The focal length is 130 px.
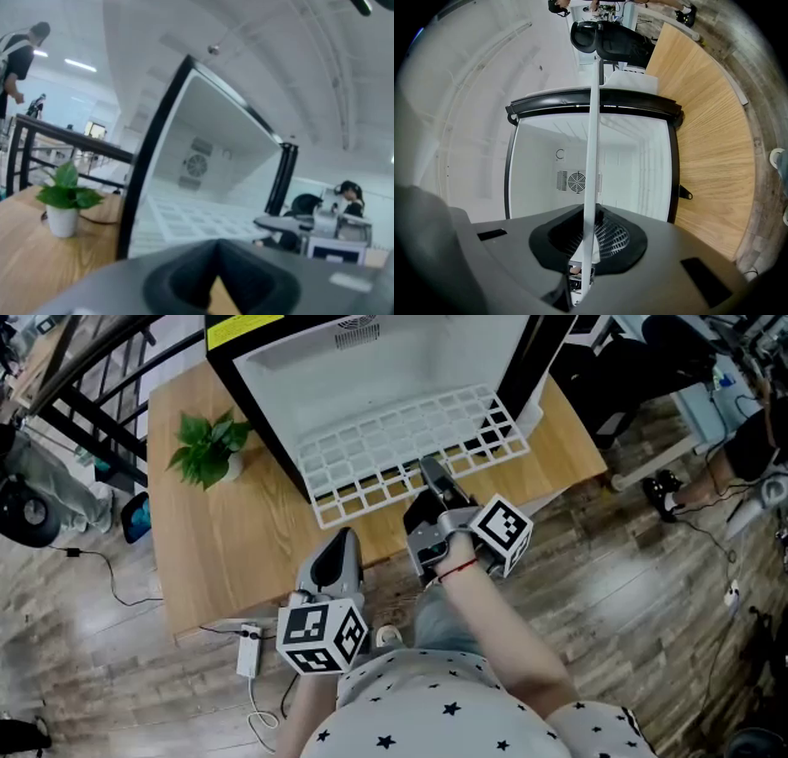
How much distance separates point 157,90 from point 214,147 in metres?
3.74

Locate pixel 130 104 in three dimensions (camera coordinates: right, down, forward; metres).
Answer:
(-1.897, -1.519, 3.461)

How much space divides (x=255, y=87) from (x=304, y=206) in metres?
3.09

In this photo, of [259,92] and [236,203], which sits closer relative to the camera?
[236,203]

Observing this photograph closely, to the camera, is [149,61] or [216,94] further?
[149,61]

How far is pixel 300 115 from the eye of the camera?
2908 millimetres

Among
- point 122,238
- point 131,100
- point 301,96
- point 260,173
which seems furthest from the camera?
point 131,100

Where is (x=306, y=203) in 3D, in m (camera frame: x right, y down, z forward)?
(0.755, 0.309, 0.672)

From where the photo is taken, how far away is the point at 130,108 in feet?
11.91

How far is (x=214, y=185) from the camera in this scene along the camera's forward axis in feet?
1.65

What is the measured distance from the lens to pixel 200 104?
1.001 feet

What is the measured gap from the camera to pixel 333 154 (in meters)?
2.85

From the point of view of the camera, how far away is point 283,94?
2.61 m

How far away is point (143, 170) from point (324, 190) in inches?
188.51

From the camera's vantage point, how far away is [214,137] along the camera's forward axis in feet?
1.57

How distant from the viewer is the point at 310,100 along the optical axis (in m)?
2.33

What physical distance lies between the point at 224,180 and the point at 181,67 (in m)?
0.43

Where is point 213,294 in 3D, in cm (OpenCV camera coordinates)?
(2.8, 33.3, 21.2)

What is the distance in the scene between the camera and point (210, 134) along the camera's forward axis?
0.47 metres

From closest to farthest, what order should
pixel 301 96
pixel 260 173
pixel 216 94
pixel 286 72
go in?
pixel 216 94 → pixel 260 173 → pixel 286 72 → pixel 301 96

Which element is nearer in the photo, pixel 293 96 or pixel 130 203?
pixel 130 203

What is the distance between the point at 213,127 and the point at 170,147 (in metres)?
0.15

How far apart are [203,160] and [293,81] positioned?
3.18 m
